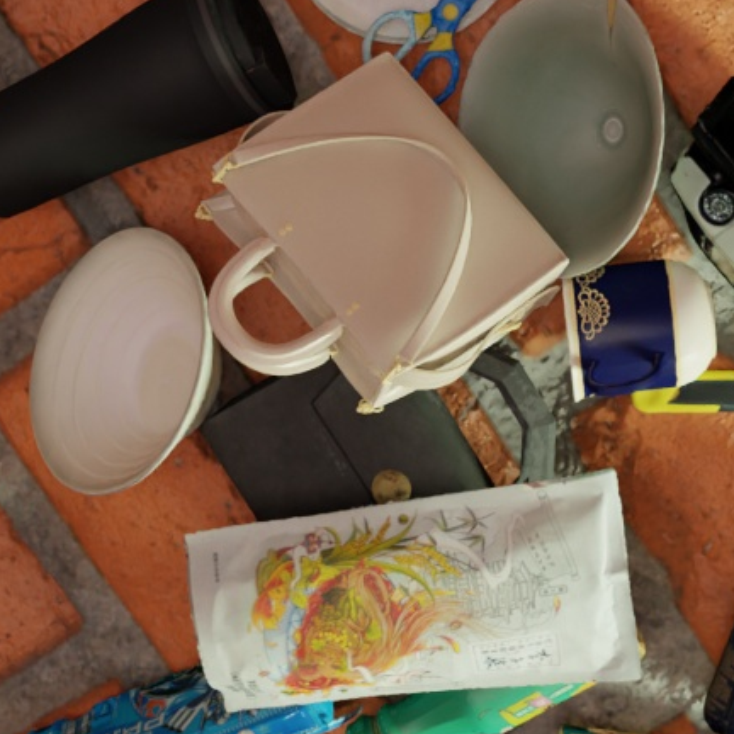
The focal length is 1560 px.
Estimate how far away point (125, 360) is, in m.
0.992
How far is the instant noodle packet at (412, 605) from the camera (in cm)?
96.4
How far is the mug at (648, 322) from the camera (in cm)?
96.8
